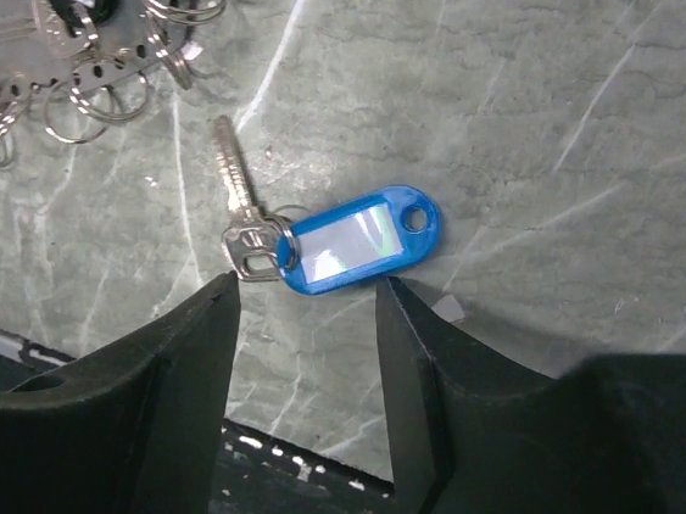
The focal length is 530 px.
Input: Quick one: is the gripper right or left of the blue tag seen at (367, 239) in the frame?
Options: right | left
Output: left
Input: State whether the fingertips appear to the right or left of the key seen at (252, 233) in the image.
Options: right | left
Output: right
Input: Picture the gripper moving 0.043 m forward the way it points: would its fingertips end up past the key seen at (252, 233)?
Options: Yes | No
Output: Yes
